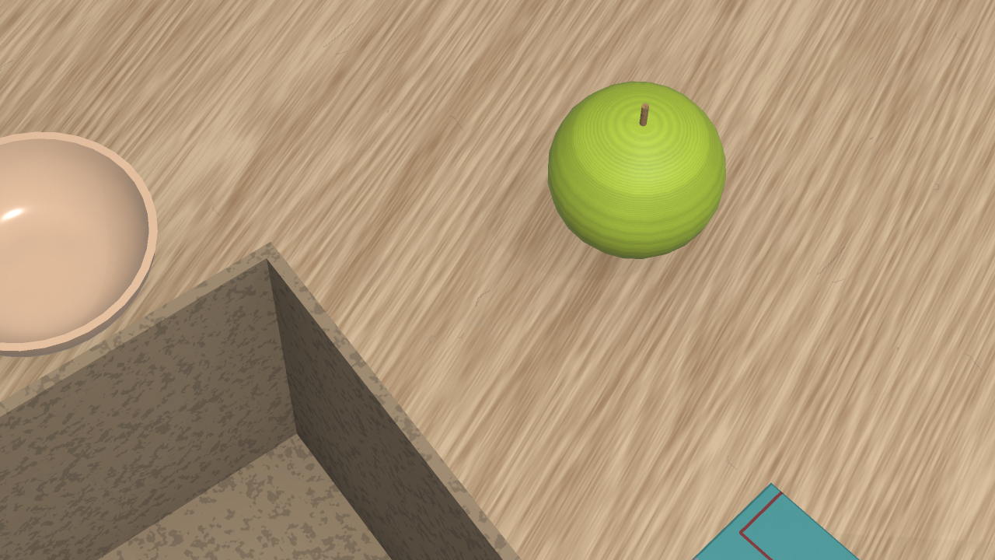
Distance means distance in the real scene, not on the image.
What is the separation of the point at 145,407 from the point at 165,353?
25 millimetres

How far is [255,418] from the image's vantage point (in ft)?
2.056

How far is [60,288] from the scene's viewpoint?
68.2 centimetres

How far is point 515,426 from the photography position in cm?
66.1

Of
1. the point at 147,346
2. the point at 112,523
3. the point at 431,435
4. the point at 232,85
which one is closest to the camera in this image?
the point at 147,346

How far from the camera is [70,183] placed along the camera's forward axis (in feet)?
2.279

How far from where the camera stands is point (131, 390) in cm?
56.2

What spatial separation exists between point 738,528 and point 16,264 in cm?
28.4

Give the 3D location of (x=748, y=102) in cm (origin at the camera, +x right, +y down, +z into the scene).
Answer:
(9.7, -6.8, 73.3)

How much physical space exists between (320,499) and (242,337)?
3.39 inches

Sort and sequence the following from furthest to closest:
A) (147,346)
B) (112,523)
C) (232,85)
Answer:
1. (232,85)
2. (112,523)
3. (147,346)

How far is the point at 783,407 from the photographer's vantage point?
667mm

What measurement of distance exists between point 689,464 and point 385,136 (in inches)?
6.84

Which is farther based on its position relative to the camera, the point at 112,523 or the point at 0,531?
the point at 112,523

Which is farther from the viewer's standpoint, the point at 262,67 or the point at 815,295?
the point at 262,67

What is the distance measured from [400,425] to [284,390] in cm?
10.6

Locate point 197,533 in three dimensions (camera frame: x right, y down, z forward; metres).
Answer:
(-0.100, 0.085, 0.636)

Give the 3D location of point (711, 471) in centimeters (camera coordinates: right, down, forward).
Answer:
(7.3, 6.6, 65.4)

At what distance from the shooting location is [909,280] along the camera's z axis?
0.694m

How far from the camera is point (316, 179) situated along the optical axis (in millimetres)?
712

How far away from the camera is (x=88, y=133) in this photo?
72.1 centimetres

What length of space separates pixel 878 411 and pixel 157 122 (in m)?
0.289

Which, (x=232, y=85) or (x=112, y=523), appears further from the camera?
(x=232, y=85)
